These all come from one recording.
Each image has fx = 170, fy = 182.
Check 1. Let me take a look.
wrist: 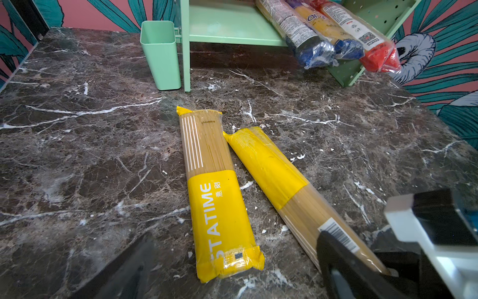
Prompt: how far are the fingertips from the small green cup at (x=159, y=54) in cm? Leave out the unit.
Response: 33.3

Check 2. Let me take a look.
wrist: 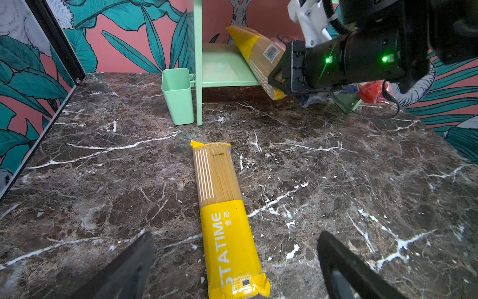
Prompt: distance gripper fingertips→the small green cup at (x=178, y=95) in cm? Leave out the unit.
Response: 33.5

